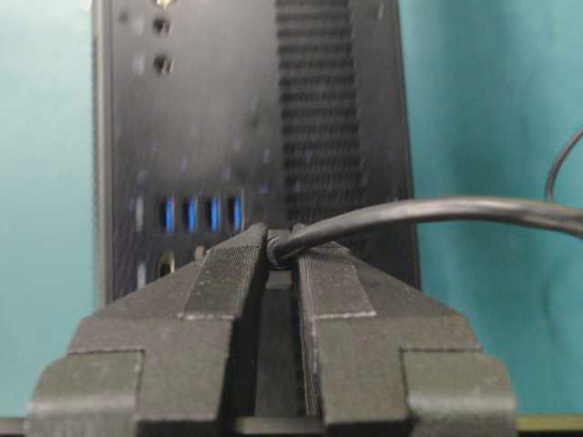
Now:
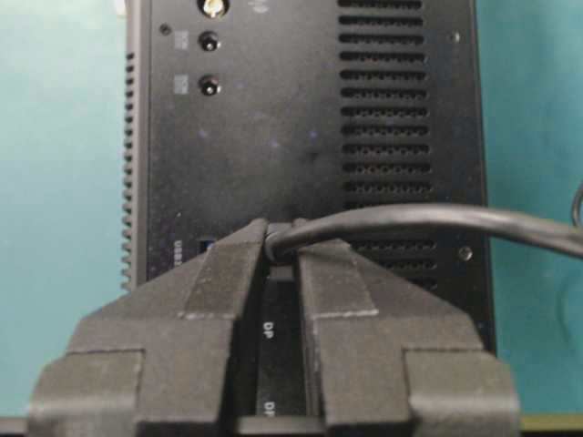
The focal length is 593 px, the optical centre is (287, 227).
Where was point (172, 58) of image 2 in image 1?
[129, 44]
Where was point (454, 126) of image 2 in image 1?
[380, 91]
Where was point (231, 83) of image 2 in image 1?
[182, 62]
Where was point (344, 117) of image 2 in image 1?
[282, 88]
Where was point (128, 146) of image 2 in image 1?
[95, 123]
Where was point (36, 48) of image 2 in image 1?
[29, 51]
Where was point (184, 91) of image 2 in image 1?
[141, 70]
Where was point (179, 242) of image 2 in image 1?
[141, 202]
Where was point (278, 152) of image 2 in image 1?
[223, 123]
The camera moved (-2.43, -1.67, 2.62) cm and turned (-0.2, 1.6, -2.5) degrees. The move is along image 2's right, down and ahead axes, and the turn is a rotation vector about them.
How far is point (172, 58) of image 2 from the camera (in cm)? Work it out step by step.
Same point in image 1: (129, 44)
Lens distortion: small
Corrected for the turn = (129, 44) rotated by (0.2, -1.6, 2.5) degrees = (119, 33)
Disparity in x = 119 − 172 = -53 px
Pixels from centre = 119 − 287 = -168 px
Depth = (focal length × move right − pixels from centre × move ahead) / disparity = (593 × (-2.43) − (-168) × 2.62) / (-53) = (-1440.99 − (-440.16)) / (-53) = -1000.83 / (-53) = 18.9 cm
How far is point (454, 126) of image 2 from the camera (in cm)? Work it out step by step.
Same point in image 1: (380, 91)
Lens distortion: small
Corrected for the turn = (380, 91) rotated by (0.2, -1.6, 2.5) degrees = (369, 93)
Disparity in x = 369 − 454 = -85 px
Pixels from centre = 369 − 287 = 82 px
Depth = (focal length × move right − pixels from centre × move ahead) / disparity = (593 × (-2.43) − 82 × 2.62) / (-85) = (-1440.99 − 214.84) / (-85) = -1655.83 / (-85) = 19.5 cm
